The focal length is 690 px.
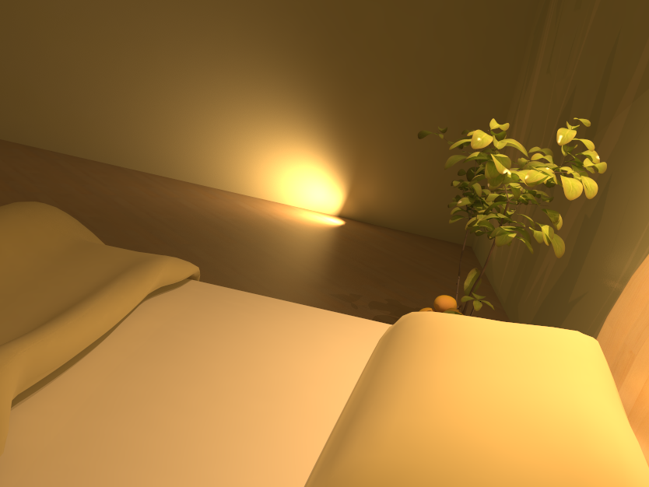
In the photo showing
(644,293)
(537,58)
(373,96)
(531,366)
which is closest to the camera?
(531,366)

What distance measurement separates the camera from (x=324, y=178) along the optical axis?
440 centimetres

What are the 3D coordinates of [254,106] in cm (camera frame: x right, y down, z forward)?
(-43, -85, 433)

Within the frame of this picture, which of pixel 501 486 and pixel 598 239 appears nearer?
pixel 501 486

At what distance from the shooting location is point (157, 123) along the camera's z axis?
14.4ft

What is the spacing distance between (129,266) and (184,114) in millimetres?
3049

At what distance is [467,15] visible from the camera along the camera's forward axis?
161 inches

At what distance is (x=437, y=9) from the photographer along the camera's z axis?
4.10m

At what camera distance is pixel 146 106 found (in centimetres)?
438

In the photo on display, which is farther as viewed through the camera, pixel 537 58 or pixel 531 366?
pixel 537 58

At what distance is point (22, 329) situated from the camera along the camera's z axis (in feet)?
3.73

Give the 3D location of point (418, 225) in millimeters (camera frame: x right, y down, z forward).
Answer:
(605, -118, 4430)

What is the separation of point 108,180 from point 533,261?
2.47 m

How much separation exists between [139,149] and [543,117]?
8.24 ft

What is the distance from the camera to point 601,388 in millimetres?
1055

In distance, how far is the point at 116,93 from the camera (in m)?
4.37

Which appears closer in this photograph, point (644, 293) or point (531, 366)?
point (531, 366)

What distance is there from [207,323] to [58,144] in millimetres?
3492

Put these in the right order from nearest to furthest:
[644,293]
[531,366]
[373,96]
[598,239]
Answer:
[531,366] → [644,293] → [598,239] → [373,96]

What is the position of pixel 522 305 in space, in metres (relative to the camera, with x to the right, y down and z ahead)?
(0.86, 0.27, 2.97)

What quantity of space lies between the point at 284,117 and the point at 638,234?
2.75 metres

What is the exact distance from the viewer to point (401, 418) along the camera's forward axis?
91cm

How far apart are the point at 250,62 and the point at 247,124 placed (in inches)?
14.8
